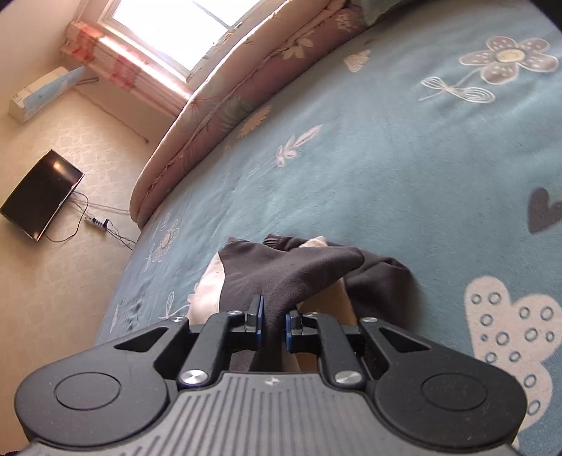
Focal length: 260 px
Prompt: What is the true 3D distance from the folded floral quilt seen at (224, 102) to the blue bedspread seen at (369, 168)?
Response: 795 mm

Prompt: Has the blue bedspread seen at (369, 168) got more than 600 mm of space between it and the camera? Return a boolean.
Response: false

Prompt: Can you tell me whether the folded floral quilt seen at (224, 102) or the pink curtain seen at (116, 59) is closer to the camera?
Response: the folded floral quilt

